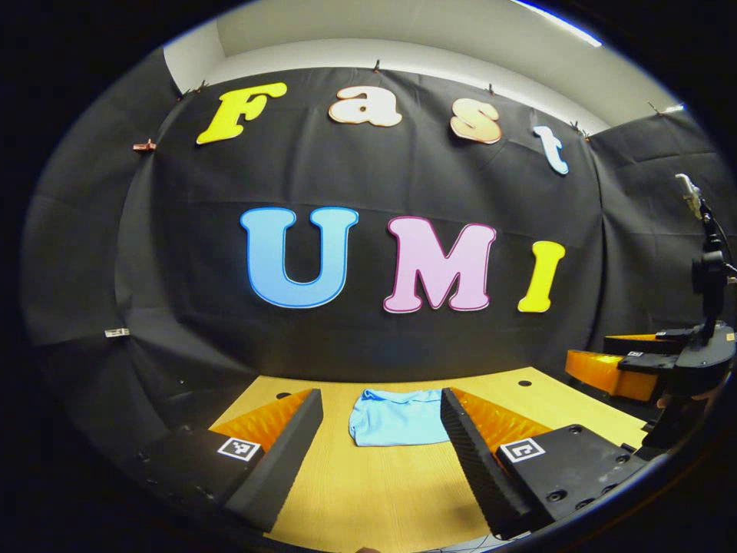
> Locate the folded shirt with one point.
x=396, y=417
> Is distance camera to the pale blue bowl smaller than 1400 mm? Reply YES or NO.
I can't see the pale blue bowl here.
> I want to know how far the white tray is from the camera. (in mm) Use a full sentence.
I can't find the white tray in this picture.
